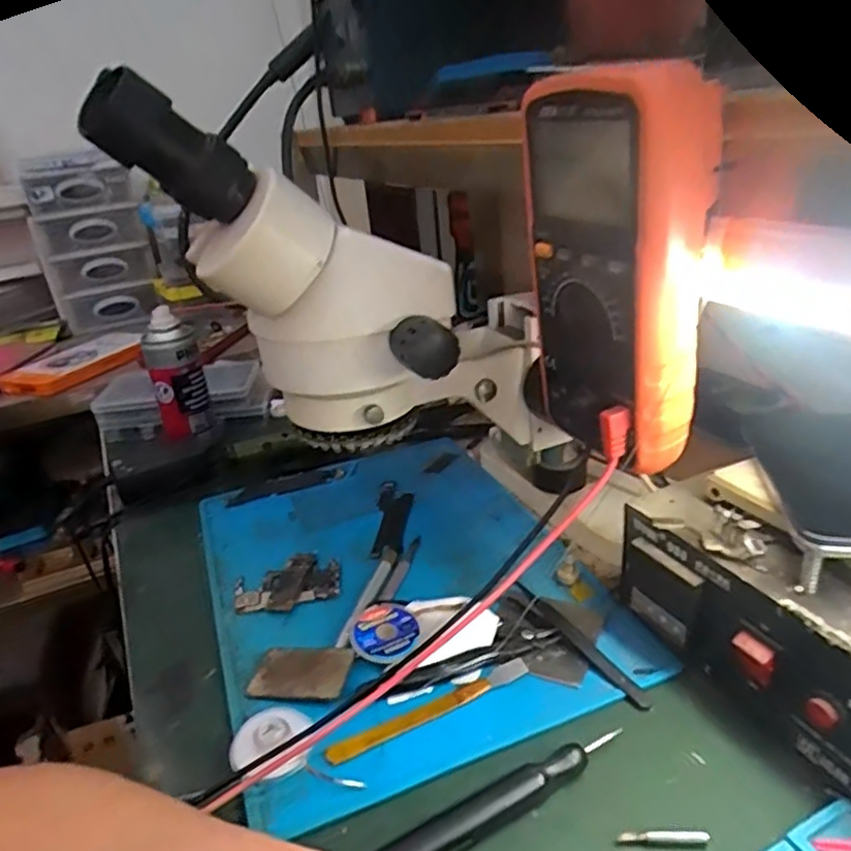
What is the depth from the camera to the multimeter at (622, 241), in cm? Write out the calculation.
Edges: (635, 61), (635, 474)
Real size across the line of sight ≈ 19.6 cm
Apparent size = 474 - 61 = 413 px
Focal length ≈ 660 px
Distance from the camera = focal length · real size / apparent size = 660 · 19.6 / 413 = 31.3 cm
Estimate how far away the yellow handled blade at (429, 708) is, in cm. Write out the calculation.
Edges: (325, 759), (525, 664)
Real size across the line of sight ≈ 12.5 cm
Apparent size = √((525 - 325)² + (759 - 664)²) = 221 px
Distance from the camera = focal length · real size / apparent size = 660 · 12.5 / 221 = 37.3 cm
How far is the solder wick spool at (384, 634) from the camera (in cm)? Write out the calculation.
Edges: (350, 634), (420, 634)
Real size across the line of sight ≈ 4.4 cm
Apparent size = 420 - 350 = 70 px
Distance from the camera = focal length · real size / apparent size = 660 · 4.4 / 70 = 41.5 cm
